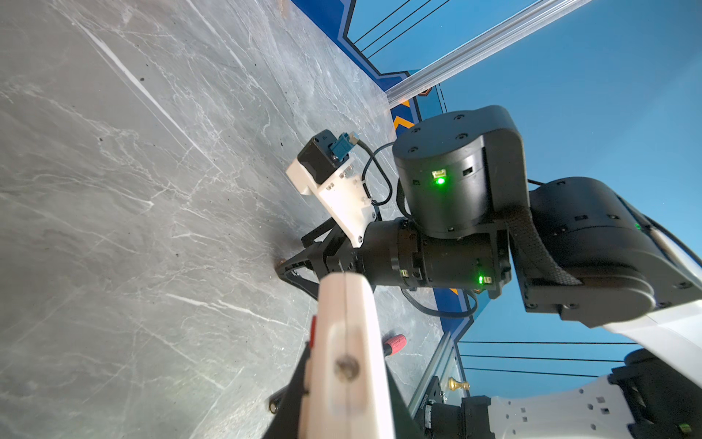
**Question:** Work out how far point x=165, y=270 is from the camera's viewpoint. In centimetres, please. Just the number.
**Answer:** 18.9

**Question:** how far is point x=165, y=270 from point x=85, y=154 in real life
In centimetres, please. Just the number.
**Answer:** 9.0

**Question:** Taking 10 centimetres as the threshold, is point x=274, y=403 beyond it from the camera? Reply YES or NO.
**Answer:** YES

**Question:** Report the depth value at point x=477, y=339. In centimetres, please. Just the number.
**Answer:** 72.3

